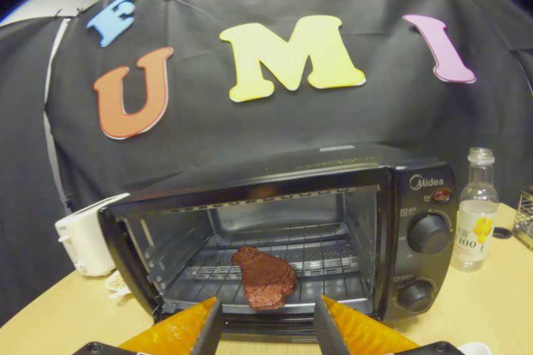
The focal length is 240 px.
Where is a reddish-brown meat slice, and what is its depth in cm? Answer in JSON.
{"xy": [269, 280], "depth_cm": 28.7}
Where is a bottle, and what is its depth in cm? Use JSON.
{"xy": [468, 253], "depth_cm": 25.3}
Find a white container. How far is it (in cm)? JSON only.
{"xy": [78, 227], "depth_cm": 42.2}
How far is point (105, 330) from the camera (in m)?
0.28
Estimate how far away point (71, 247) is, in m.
0.43
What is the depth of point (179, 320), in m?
0.11
